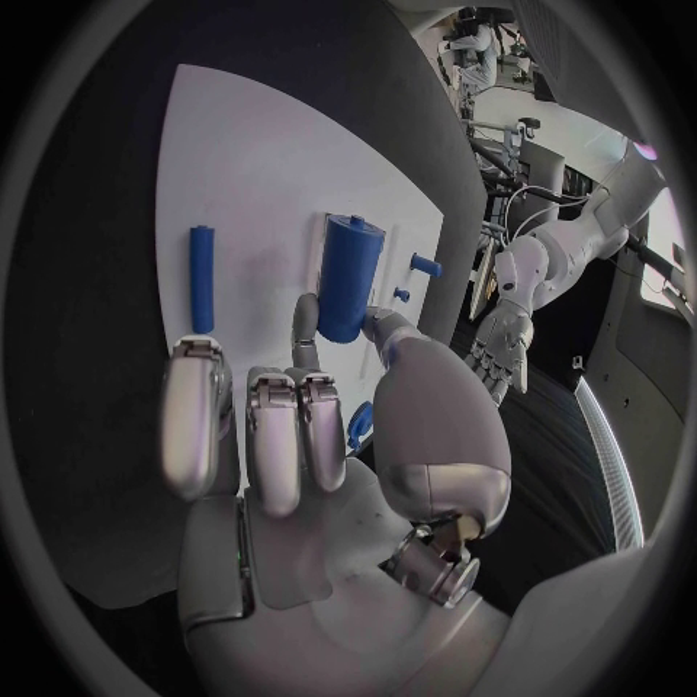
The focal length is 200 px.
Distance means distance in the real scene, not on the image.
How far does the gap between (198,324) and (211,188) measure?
2.61 inches

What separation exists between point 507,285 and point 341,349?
30.0cm

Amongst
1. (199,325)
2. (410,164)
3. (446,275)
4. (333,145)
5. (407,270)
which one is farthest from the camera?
(446,275)

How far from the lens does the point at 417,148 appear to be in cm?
19.7

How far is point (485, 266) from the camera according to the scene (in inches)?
50.17

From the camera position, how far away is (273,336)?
6.18 inches

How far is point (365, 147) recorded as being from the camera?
0.14 metres

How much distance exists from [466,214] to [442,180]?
20.6 centimetres

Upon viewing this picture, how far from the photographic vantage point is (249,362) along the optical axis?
0.484 ft

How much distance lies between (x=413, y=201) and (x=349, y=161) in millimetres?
121

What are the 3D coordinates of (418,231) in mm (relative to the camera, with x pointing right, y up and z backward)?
(110, 137, -256)

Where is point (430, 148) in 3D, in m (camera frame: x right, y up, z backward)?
(0.128, 0.237, -0.216)

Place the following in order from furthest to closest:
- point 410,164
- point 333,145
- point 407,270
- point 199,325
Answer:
point 407,270 → point 410,164 → point 333,145 → point 199,325

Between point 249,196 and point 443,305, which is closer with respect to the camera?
point 249,196

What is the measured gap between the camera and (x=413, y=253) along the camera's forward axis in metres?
0.26

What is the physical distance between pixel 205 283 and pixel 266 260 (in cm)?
4.8

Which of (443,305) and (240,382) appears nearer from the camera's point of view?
(240,382)

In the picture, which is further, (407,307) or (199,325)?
(407,307)

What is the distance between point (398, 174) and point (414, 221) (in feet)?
0.22

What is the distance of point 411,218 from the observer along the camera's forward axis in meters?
0.23

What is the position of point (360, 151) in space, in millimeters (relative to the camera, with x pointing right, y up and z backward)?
(15, 144, -144)

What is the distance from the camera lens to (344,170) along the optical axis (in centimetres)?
14.2

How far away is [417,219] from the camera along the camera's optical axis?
9.59 inches
